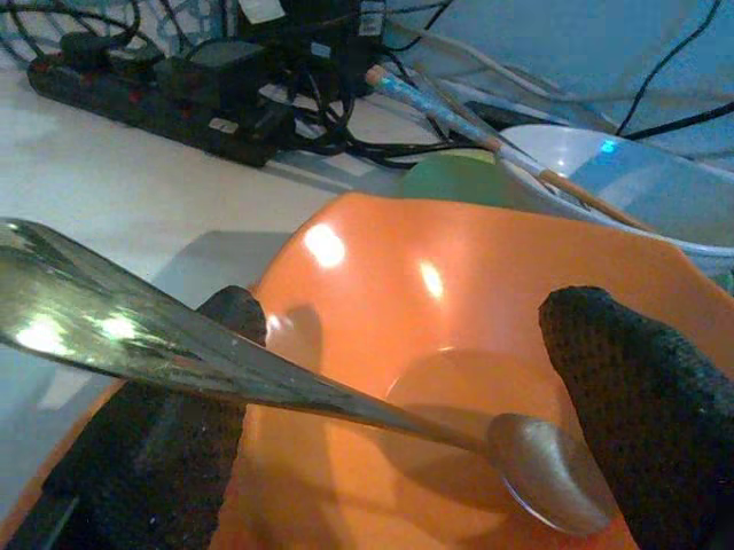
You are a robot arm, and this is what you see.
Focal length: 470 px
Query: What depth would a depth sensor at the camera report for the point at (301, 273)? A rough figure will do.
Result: 17 centimeters
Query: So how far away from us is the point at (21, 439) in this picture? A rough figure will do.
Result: 16 centimeters
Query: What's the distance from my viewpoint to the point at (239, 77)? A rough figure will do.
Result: 34 centimeters
